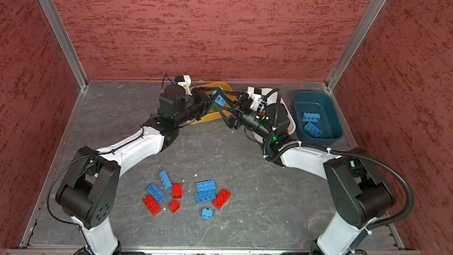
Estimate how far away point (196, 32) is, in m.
1.05
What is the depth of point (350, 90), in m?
1.13
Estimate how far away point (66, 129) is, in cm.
113.7
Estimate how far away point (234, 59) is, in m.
1.17
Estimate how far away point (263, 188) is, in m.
0.92
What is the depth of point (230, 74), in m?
1.24
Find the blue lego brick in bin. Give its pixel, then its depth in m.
(309, 116), 1.085 m
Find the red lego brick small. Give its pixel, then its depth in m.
(175, 206), 0.861 m
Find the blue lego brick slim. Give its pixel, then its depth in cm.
(165, 178), 90.9 cm
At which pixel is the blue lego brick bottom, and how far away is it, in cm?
(154, 190), 89.4 cm
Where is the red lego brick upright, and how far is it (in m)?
(177, 188), 0.907 m
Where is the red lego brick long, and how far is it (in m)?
(153, 206), 0.855 m
